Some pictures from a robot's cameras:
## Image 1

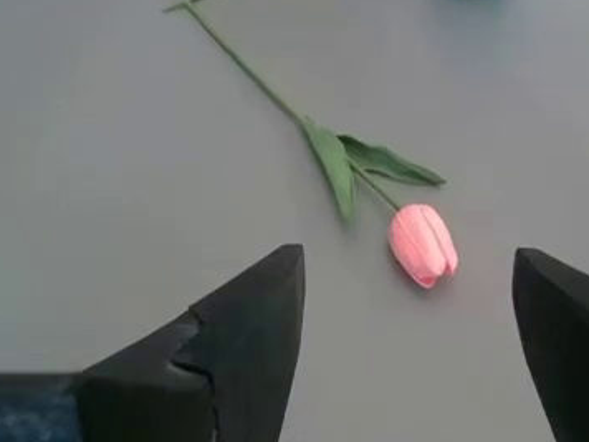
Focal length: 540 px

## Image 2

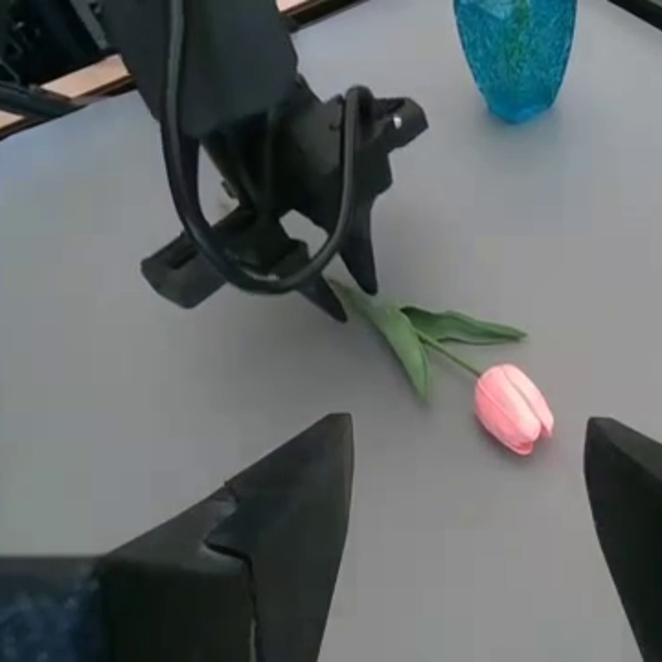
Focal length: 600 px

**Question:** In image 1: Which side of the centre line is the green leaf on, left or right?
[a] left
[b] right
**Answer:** [b] right

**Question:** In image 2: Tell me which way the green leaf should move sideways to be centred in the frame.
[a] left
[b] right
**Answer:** [a] left

